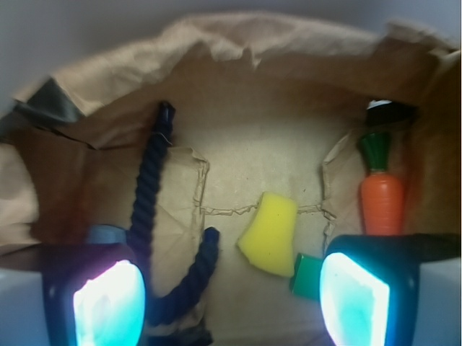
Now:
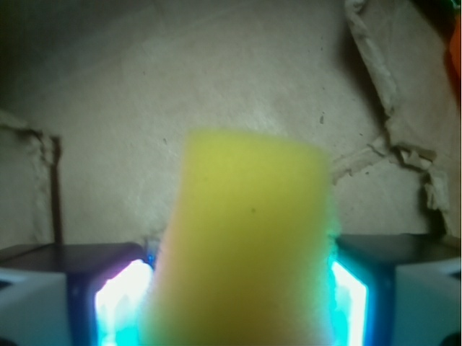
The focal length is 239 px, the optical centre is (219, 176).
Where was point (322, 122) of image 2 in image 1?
[304, 191]
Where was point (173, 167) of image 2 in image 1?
[248, 189]
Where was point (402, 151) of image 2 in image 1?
[325, 211]
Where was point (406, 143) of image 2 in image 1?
[329, 209]
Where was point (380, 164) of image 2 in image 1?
[317, 212]
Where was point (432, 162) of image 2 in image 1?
[336, 218]
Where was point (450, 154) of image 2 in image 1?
[345, 218]
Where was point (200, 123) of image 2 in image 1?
[261, 177]
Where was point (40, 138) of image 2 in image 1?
[202, 161]
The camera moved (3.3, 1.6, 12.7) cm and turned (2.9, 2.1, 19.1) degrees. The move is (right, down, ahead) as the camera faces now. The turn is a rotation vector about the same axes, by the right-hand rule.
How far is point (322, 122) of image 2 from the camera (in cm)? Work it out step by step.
Same point in image 1: (304, 191)
Lens distortion: small
Corrected for the turn = (304, 191) rotated by (-2.9, -2.1, -19.1) degrees = (297, 176)
Disparity in y = 176 - 122 = 54 px
Pixels from centre = 176 - 176 = 0 px
Depth = (focal length * move down - pixels from centre * move ahead) / disparity = (239 * 1.6 - 0 * 12.7) / 54 = (382.4 - 0) / 54 = 382.4 / 54 = 7.1 cm
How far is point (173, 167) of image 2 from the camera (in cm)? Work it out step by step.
Same point in image 1: (248, 189)
Lens distortion: small
Corrected for the turn = (248, 189) rotated by (-2.9, -2.1, -19.1) degrees = (244, 192)
Disparity in x = 244 - 173 = 71 px
Pixels from centre = 244 - 219 = 25 px
Depth = (focal length * move right - pixels from centre * move ahead) / disparity = (239 * 3.3 - 25 * 12.7) / 71 = (788.7 - 317.5) / 71 = 471.2 / 71 = 6.6 cm
